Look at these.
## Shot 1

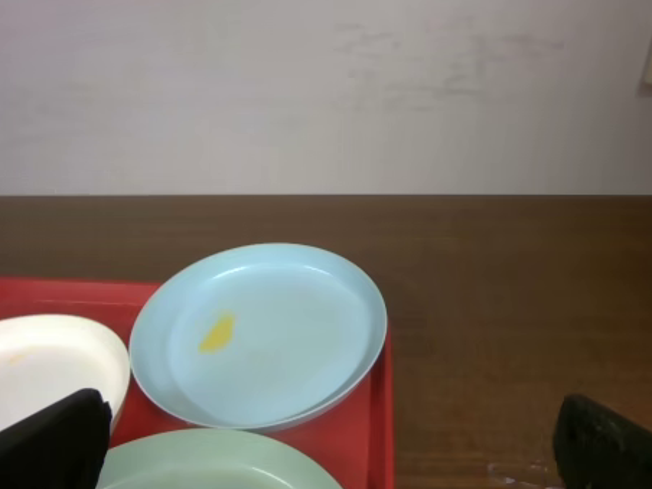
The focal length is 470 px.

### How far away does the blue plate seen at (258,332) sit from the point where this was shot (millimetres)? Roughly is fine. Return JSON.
{"result_mm": 366}

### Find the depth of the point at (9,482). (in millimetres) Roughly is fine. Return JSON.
{"result_mm": 68}

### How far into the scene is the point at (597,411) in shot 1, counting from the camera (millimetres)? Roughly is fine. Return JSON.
{"result_mm": 81}

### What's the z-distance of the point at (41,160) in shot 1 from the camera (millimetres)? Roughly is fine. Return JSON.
{"result_mm": 644}

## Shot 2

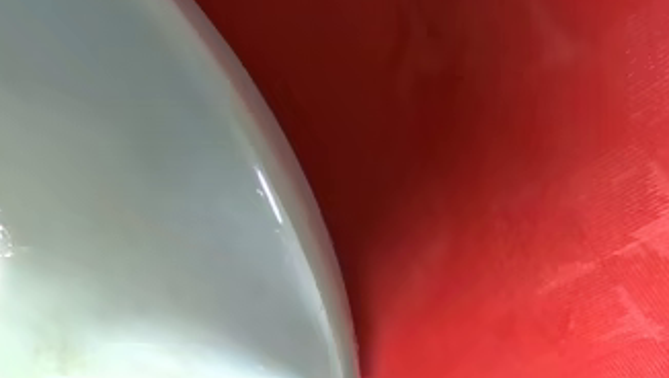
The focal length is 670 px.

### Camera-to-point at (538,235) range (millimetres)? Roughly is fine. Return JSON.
{"result_mm": 89}

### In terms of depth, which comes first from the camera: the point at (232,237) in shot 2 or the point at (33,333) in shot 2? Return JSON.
{"result": "point at (232,237) in shot 2"}

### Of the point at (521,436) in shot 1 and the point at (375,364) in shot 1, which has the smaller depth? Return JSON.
{"result": "point at (521,436) in shot 1"}

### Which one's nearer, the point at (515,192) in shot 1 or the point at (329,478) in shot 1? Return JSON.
{"result": "point at (329,478) in shot 1"}

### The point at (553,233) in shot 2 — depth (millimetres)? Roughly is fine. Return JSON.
{"result_mm": 88}

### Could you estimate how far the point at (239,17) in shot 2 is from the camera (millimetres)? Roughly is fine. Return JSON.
{"result_mm": 91}

